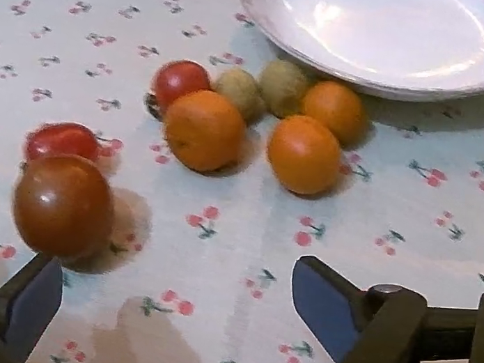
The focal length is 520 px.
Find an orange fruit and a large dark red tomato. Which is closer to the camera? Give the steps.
Orange fruit: pixel (204, 127), depth ≈ 21.9 cm
Large dark red tomato: pixel (61, 196), depth ≈ 18.3 cm
Compare the depths: 18.3 < 21.9
Closer: large dark red tomato
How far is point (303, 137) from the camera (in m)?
0.21
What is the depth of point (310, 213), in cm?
21.5
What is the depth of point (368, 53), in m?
0.28
